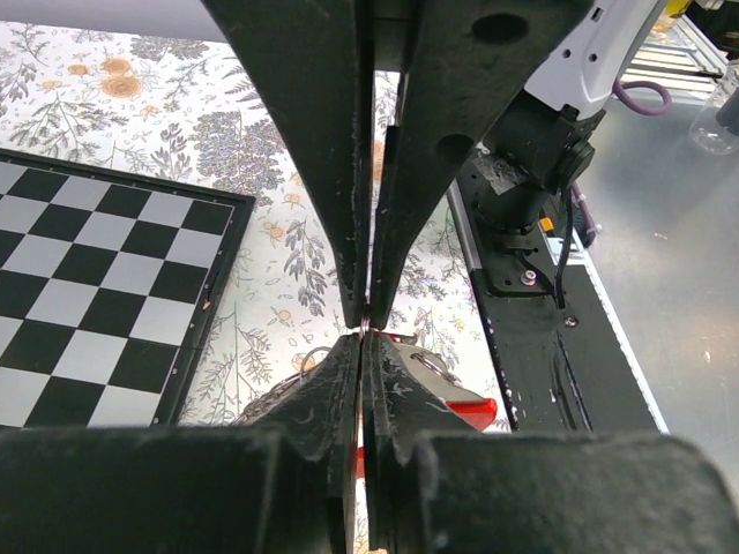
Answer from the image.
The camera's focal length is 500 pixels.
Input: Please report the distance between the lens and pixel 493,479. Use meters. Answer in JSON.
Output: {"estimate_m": 0.031}
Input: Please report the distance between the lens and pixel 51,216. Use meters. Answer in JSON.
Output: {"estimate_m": 0.397}
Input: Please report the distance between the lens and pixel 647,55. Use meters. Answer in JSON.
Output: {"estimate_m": 0.806}
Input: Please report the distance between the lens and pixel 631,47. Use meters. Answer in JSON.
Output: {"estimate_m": 0.350}
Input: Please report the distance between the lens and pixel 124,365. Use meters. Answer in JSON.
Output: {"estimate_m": 0.332}
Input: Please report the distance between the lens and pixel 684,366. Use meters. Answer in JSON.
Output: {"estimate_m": 0.431}
